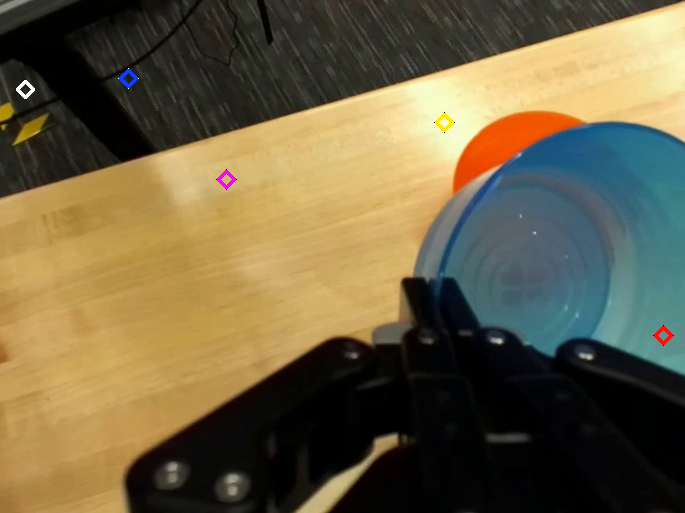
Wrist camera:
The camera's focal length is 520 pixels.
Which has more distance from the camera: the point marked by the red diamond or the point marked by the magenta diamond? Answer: The farther one is the point marked by the magenta diamond.
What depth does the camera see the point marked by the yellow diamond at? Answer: That's 41.4 cm.
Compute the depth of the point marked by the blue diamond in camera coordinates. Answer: I'd say 159.9 cm.
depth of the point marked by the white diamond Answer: Close to 160.7 cm.
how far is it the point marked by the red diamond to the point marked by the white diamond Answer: Looks like 187.0 cm.
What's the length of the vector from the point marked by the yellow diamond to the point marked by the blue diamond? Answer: They're about 146.5 cm apart.
